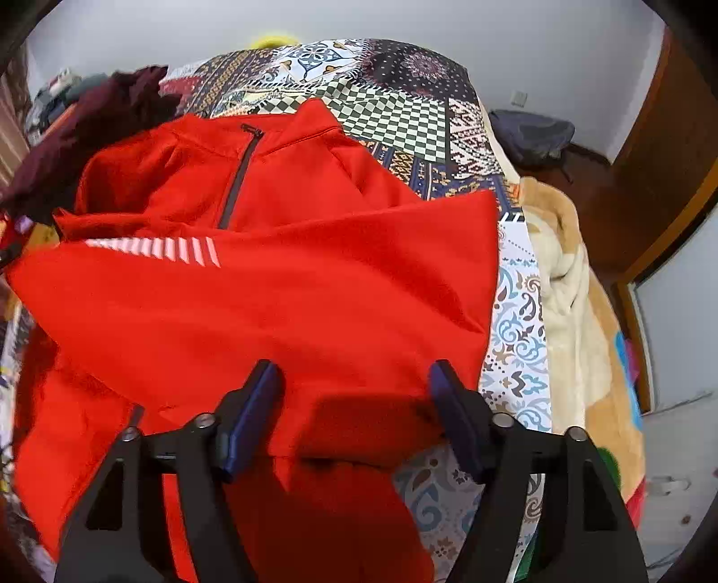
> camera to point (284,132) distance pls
10.0 inches
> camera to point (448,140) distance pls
13.5 inches
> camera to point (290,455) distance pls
3.5 inches
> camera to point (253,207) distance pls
9.6 inches
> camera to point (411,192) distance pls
10.0 inches
